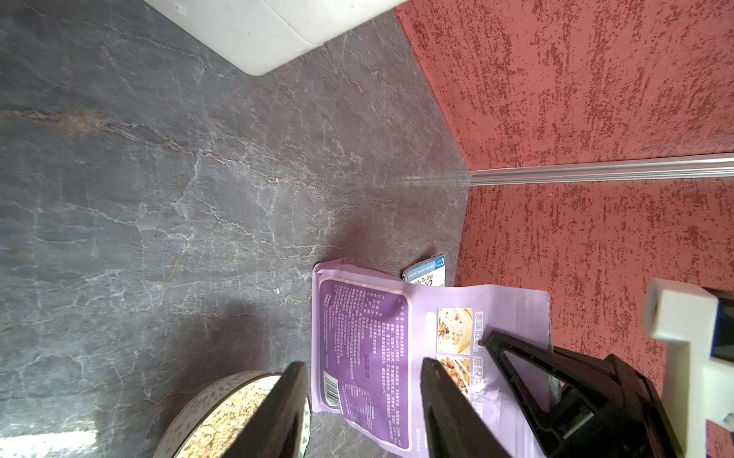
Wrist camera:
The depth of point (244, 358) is 235 mm.
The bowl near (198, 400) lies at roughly 171 mm from the camera.
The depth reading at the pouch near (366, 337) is 248 mm.
